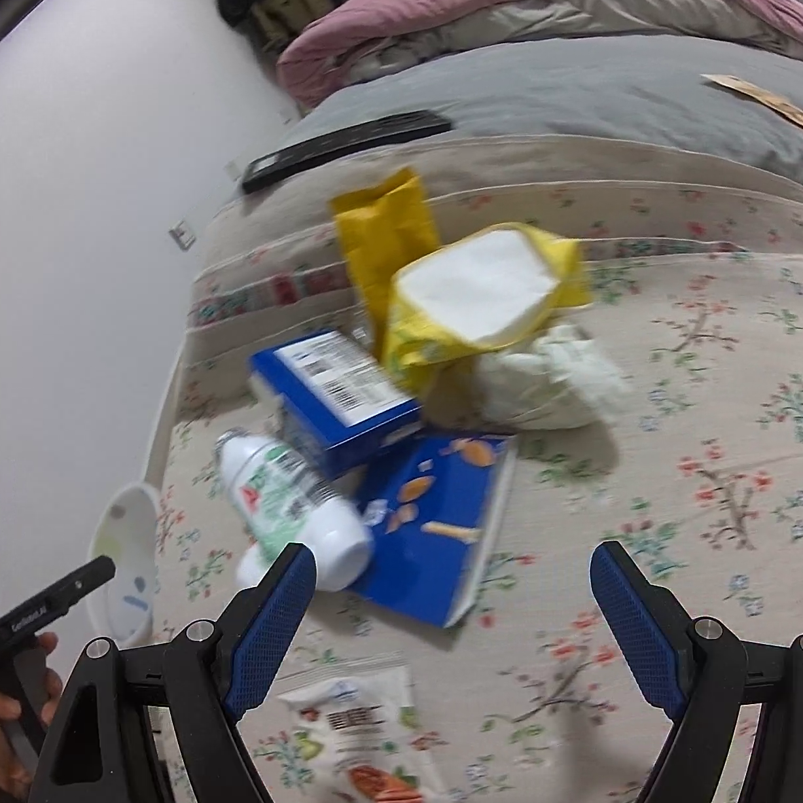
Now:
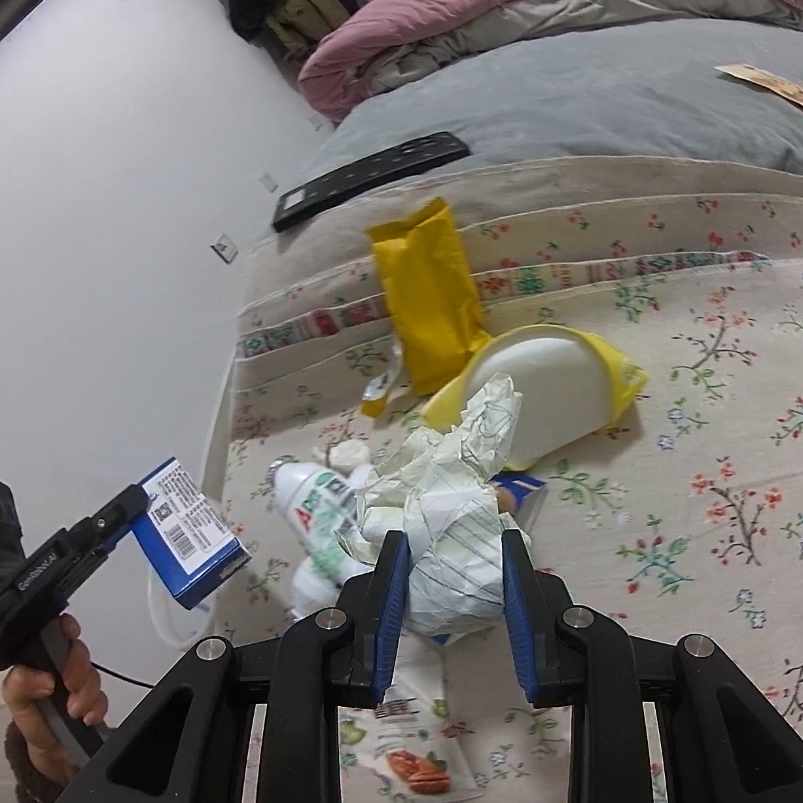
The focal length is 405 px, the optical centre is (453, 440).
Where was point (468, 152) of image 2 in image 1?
[452, 126]
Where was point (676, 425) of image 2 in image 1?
[659, 406]
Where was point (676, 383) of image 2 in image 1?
[657, 365]
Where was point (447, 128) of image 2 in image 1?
[430, 107]
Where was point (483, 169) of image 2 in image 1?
[468, 140]
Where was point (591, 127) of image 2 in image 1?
[579, 113]
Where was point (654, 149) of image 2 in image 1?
[641, 137]
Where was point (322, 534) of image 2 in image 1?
[269, 515]
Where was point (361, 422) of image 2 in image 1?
hidden
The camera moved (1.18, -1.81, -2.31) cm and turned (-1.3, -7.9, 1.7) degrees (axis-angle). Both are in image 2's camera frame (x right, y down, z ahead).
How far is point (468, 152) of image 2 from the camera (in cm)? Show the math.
Match in image 1: (452, 126)
Lens distortion: too large to triangulate
Depth ≈ 24.7 cm
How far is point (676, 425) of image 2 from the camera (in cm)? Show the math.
Match in image 1: (659, 406)
Lens distortion: too large to triangulate
Depth ≈ 20.8 cm
